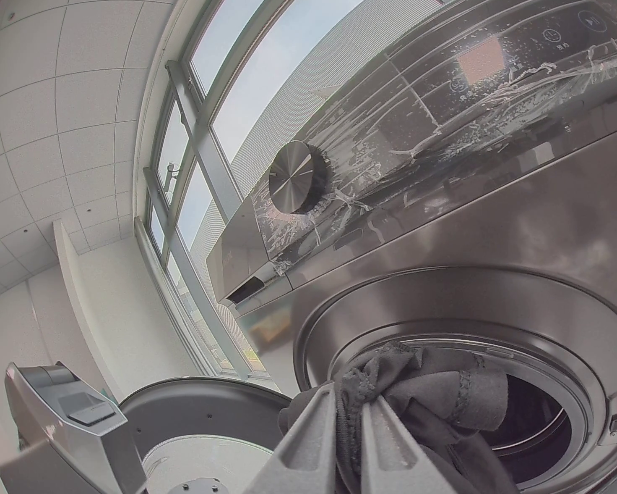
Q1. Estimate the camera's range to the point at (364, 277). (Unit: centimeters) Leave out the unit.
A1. 17.2

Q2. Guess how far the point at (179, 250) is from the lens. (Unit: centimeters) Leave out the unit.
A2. 251.4

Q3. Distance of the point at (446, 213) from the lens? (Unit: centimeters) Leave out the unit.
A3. 11.7

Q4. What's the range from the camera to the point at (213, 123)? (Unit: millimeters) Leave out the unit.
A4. 1494

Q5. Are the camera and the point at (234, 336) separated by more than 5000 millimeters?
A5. no

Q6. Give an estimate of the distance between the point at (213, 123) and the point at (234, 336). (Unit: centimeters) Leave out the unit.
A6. 206.1

